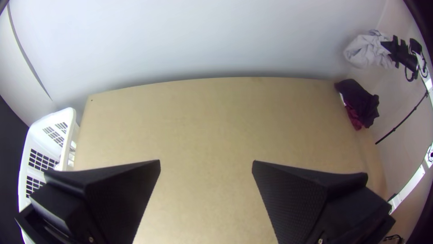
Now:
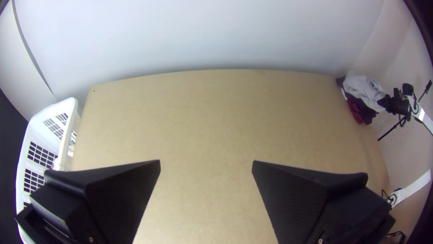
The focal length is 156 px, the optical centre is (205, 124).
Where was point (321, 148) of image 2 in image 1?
[317, 156]
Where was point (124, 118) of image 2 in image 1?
[123, 125]
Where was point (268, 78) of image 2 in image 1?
[266, 85]
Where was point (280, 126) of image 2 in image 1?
[276, 134]
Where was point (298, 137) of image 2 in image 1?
[294, 145]
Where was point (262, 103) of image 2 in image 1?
[259, 111]
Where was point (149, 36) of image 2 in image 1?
[147, 43]
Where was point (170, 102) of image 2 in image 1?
[168, 110]
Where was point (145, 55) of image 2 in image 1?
[144, 61]
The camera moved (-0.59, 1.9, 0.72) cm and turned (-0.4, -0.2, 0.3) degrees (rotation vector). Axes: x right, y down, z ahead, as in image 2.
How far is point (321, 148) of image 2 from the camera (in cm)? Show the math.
In image 1: (317, 156)
Lens distortion: too large to triangulate
Estimated depth: about 36.3 cm
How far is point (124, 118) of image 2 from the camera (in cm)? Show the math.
In image 1: (123, 125)
Lens distortion: too large to triangulate
Estimated depth: about 36.9 cm
